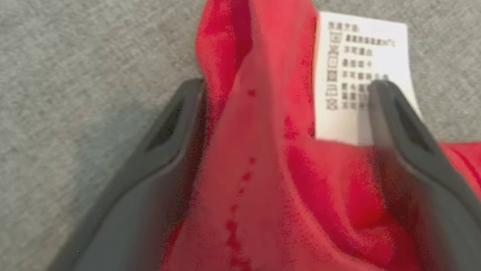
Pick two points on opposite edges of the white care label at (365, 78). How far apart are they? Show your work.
True size: about 3.1 cm
Edges: (365, 18), (365, 144)
Size in pixels = 144 - 18 = 126 px
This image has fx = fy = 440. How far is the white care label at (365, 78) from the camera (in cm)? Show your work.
Depth = focal length * true size / size in pixels = 440 * 3.1 / 126 = 10.8 cm
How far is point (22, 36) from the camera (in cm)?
9.4
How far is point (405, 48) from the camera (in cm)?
11.2
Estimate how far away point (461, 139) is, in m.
0.112
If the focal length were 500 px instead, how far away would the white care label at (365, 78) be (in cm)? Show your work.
Depth = focal length * true size / size in pixels = 500 * 3.1 / 126 = 12.3 cm
